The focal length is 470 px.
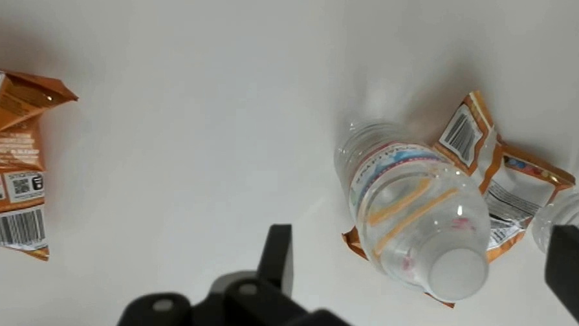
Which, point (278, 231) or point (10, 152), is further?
point (10, 152)

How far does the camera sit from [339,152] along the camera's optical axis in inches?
14.40

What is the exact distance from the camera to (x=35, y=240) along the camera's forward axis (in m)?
0.346

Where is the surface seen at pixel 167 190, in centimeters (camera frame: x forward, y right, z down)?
(37.5, -9.3, 2.2)

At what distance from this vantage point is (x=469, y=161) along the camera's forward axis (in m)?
0.331

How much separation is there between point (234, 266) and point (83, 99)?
169 mm

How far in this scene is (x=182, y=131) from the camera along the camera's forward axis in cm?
36.2

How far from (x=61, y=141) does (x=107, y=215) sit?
0.064 metres

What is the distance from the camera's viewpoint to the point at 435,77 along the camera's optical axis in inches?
13.90

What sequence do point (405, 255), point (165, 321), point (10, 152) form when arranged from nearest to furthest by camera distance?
point (165, 321) < point (405, 255) < point (10, 152)

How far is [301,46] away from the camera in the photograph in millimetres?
346

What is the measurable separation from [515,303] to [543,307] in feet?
0.093

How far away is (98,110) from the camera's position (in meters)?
0.358

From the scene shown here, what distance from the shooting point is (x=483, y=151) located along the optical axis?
0.341 meters

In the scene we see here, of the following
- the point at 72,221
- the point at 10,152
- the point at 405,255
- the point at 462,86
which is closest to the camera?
the point at 405,255

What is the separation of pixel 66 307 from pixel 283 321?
0.364 m

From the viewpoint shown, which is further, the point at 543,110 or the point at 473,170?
the point at 543,110

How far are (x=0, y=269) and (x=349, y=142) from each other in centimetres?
29.2

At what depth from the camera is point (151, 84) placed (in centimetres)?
35.3

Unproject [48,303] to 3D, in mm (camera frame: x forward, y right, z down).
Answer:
(403, -196, 116)

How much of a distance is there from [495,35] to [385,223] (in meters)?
0.210

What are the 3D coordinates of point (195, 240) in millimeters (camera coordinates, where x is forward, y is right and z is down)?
(387, -75, 63)
